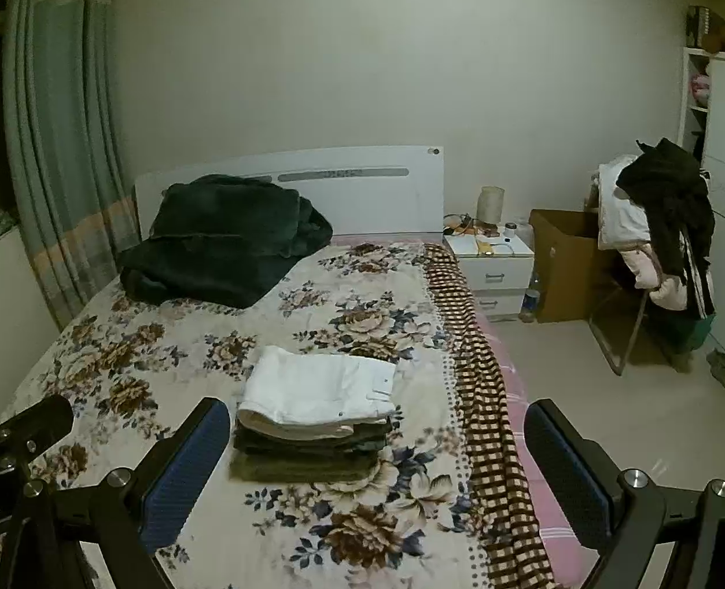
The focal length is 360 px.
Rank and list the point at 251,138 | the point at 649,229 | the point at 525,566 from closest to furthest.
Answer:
the point at 525,566, the point at 649,229, the point at 251,138

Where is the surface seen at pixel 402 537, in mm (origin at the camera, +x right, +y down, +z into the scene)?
(73, 476, 572)

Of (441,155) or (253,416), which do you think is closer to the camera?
(253,416)

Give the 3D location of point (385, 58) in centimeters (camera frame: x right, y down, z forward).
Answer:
(10.4, -122.3, 153.8)

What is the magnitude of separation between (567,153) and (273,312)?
1890 mm

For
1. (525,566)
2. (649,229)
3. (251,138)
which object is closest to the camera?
(525,566)

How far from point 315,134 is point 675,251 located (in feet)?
6.179

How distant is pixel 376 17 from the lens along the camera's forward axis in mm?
1420

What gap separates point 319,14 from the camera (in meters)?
1.402

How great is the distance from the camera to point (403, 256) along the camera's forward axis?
64.37 inches

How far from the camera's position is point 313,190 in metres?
1.793

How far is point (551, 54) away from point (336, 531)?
2337mm

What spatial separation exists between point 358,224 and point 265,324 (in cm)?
87.9

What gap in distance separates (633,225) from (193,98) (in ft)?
7.714

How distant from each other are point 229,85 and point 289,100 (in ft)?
1.142

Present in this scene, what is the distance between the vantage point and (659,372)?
147.3cm

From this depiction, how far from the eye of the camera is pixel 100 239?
1550 millimetres

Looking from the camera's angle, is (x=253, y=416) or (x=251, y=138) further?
(x=251, y=138)

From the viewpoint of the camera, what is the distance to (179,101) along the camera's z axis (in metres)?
1.574

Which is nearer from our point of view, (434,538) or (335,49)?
(434,538)

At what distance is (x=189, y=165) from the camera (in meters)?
1.739

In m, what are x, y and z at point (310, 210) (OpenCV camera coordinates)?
(-0.266, -0.427, 1.754)

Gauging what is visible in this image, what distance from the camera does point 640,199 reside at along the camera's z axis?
4.086 feet
